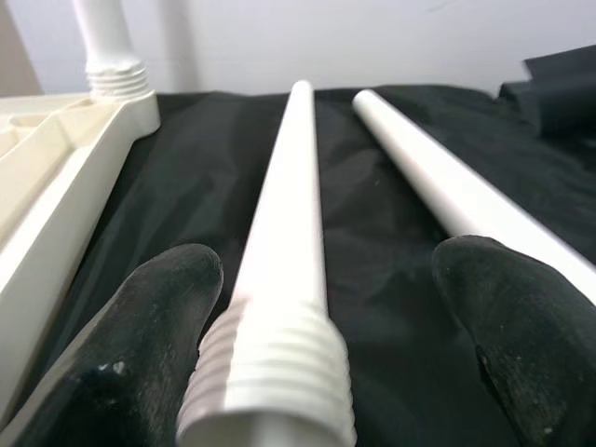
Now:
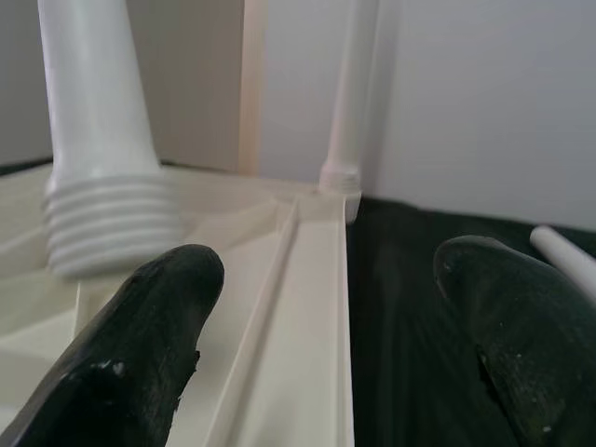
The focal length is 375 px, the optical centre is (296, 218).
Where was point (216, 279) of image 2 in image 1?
on the gripper
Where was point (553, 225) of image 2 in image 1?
[378, 89]
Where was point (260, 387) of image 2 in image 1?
out of view
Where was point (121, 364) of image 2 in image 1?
on the gripper
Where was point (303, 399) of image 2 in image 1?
out of view
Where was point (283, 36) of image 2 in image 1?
out of view
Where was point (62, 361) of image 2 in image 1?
on the gripper
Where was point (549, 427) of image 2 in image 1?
on the gripper
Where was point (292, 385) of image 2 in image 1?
out of view
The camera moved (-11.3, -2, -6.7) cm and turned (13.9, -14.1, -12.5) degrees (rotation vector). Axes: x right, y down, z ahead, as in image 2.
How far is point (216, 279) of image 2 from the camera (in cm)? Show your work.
Same point in image 1: it moves with the camera, so can't triangulate
Depth ≈ 9.4 cm
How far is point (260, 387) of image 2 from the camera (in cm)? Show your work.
Same point in image 1: out of view, so can't triangulate
Depth ≈ 17.4 cm
